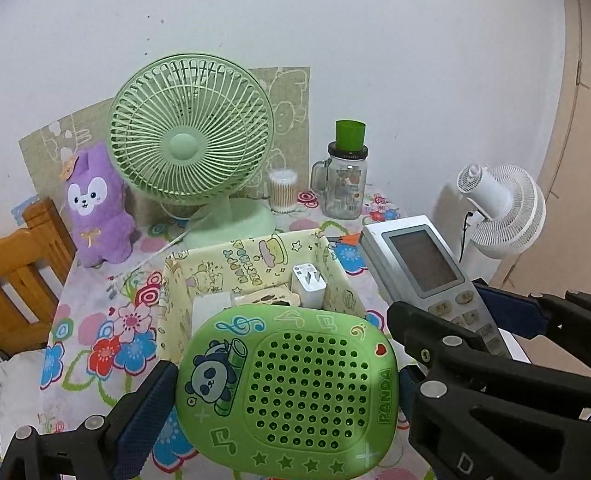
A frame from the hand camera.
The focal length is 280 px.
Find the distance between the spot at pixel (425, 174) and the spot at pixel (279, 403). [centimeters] roughly 80.2 centimeters
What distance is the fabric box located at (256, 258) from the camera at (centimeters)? roughly 35.4 centimeters
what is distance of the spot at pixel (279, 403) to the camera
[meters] roughly 0.096 meters
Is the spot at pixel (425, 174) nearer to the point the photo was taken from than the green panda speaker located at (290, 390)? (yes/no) no
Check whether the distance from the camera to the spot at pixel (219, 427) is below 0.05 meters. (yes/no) no
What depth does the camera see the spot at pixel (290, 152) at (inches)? roughly 23.3 inches
